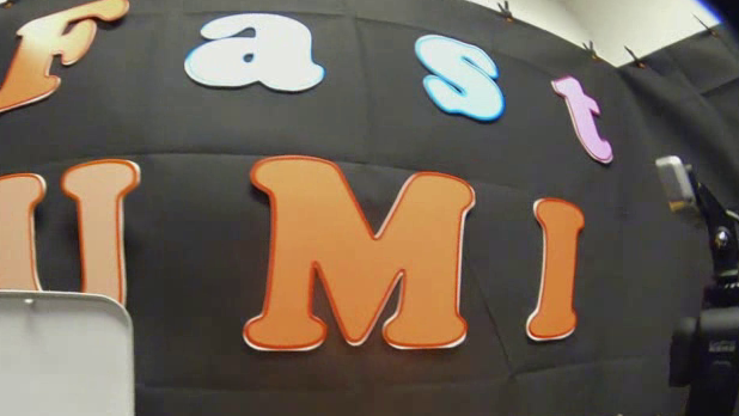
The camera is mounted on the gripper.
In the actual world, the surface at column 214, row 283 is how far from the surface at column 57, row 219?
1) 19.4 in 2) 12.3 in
2
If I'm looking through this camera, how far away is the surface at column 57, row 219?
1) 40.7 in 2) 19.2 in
2
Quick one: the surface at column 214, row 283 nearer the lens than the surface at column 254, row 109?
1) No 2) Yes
2
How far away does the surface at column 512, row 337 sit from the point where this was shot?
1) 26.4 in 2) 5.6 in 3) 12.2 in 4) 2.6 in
1
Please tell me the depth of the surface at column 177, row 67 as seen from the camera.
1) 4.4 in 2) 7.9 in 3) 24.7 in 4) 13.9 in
3
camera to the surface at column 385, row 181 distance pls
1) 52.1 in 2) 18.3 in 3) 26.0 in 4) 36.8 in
3
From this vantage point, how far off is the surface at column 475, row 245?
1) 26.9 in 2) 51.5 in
1
